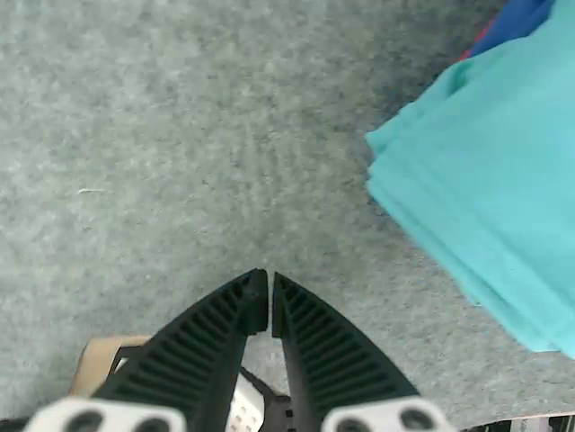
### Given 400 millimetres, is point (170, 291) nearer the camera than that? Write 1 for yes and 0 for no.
1

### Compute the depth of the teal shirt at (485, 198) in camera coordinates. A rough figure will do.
167 millimetres

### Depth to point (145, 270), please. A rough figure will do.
239 millimetres

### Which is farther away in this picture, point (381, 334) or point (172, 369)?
point (381, 334)

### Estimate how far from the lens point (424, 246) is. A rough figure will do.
177 millimetres

